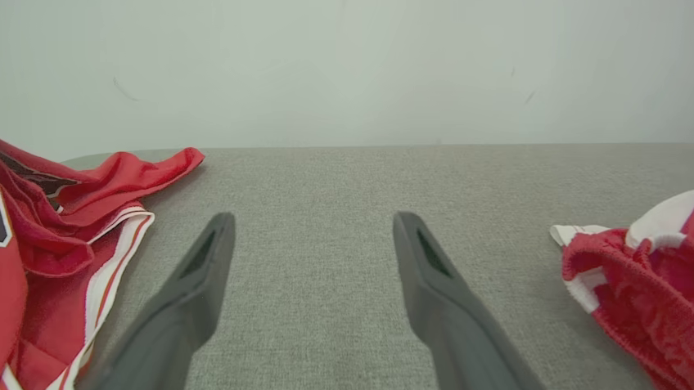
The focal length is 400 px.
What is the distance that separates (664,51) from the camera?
0.526 metres

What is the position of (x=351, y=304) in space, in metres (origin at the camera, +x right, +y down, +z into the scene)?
(0.002, 0.058, 0.212)

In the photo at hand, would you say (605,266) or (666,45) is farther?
(666,45)

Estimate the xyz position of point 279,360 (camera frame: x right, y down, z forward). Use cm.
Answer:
(-3.2, 7.7, 18.5)

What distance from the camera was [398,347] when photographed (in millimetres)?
193

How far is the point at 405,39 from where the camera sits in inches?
19.49

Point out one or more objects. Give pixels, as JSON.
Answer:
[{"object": "garment", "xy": [686, 286]}]

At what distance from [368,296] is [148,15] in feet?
1.448

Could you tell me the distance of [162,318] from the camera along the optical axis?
69 millimetres

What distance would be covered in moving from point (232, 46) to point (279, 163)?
0.711ft

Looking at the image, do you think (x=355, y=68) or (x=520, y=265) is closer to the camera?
(x=520, y=265)

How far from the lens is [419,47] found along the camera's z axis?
0.502 m

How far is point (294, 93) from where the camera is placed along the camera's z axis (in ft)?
1.701

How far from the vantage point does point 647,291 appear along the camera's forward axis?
17.6 cm

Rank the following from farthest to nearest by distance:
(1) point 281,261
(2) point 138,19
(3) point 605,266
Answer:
(2) point 138,19 > (1) point 281,261 > (3) point 605,266

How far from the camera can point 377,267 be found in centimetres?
23.6

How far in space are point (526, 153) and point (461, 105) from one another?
17.9 centimetres

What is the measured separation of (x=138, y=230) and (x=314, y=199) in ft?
0.405
